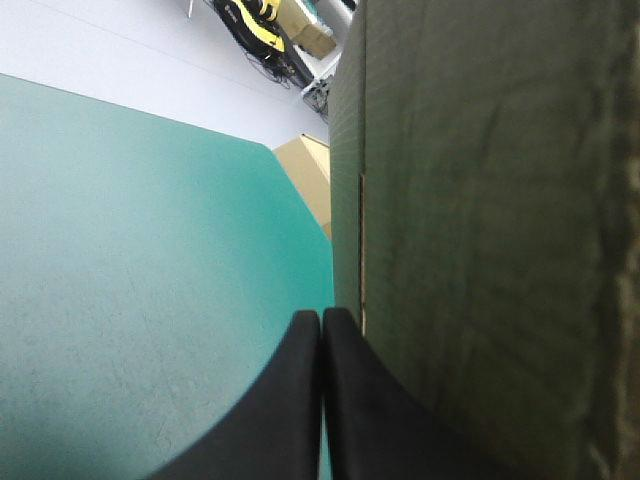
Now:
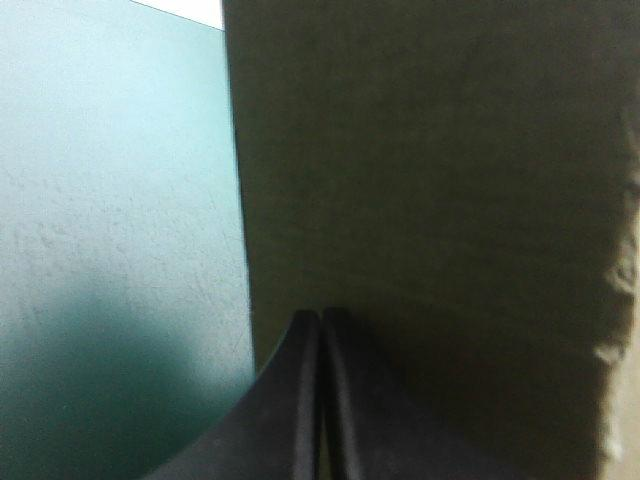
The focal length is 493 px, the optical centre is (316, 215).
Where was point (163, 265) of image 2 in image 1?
[75, 355]
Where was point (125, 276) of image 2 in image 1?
[32, 371]
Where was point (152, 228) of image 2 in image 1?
[64, 316]
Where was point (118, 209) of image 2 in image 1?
[26, 298]
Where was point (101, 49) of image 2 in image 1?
[14, 133]
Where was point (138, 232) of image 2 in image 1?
[48, 321]
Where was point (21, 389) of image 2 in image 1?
out of view
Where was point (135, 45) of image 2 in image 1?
[51, 128]
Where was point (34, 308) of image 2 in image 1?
out of view
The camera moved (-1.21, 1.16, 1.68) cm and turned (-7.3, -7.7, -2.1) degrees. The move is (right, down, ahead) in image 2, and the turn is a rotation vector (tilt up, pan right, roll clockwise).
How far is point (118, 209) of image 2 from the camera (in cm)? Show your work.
Same point in image 1: (26, 298)
Lens distortion: small
Corrected for the turn = (26, 298) rotated by (7.3, 7.7, 2.1) degrees = (110, 222)
Disparity in y = 222 - 209 = 13 px
Pixels from centre = 222 - 215 = 7 px
Depth = (focal length * move down - pixels from centre * move ahead) / disparity = (493 * 1.16 - 7 * 1.68) / 13 = (571.88 - 11.76) / 13 = 560.12 / 13 = 43.1 cm
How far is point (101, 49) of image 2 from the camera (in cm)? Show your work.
Same point in image 1: (14, 133)
Lens distortion: small
Corrected for the turn = (14, 133) rotated by (7.3, 7.7, 2.1) degrees = (95, 65)
Disparity in y = 65 - 49 = 16 px
Pixels from centre = 65 - 215 = -150 px
Depth = (focal length * move down - pixels from centre * move ahead) / disparity = (493 * 1.16 - (-150) * 1.68) / 16 = (571.88 - (-252)) / 16 = 823.88 / 16 = 51.5 cm
